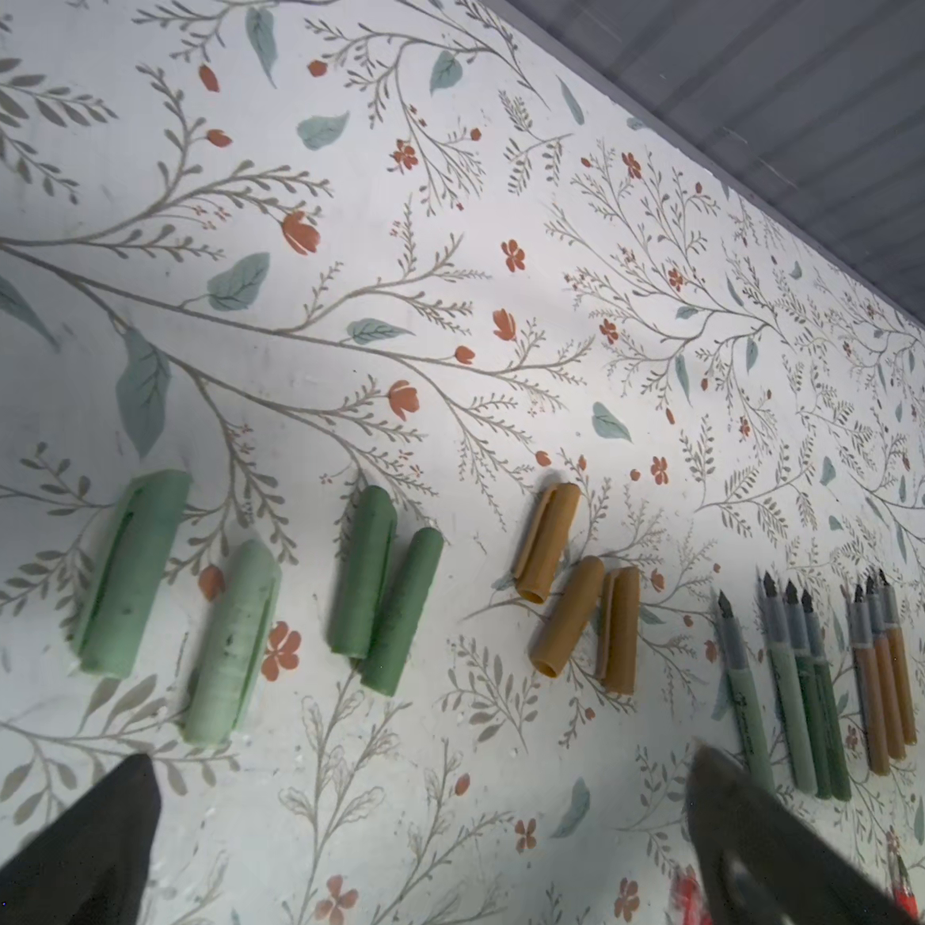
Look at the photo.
does the pen cap @ (542, 549) fall within 64 mm of gripper tips No
